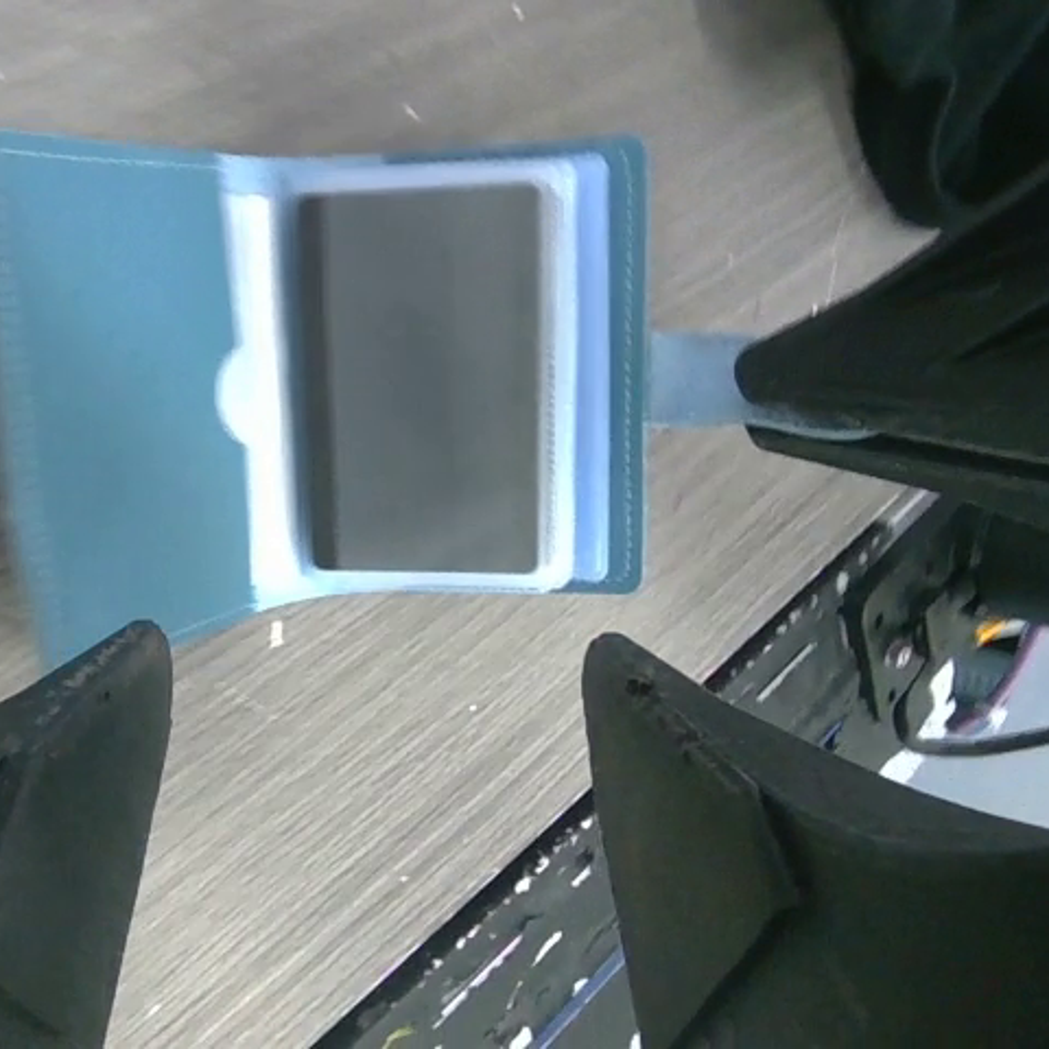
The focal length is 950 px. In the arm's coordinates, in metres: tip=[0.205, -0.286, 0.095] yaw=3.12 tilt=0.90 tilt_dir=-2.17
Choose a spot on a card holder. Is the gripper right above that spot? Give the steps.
Card holder: at (140, 256)
Spot straight below the gripper: (185, 569)
Error right in the picture ≈ -0.009 m
Error up in the picture ≈ 0.067 m
Picture right, in the arm's axes = (cos(yaw), sin(yaw)) = (cos(3.12), sin(3.12)) = (-1.000, 0.022)
Picture up, in the arm's axes = (-sin(yaw), cos(yaw)) = (-0.022, -1.000)
Move = error right · picture right + error up · picture up = -0.009 · (-1.000, 0.022) + 0.067 · (-0.022, -1.000) = (0.008, -0.067) m
Target = tip + move = (0.205, -0.286) + (0.008, -0.067) = (0.213, -0.353) m
Distance to move = √(0.008² + (-0.067)²) = 0.067 m
Lined up (within 0.02 m)? 0.067 ≥ 0.02, so no
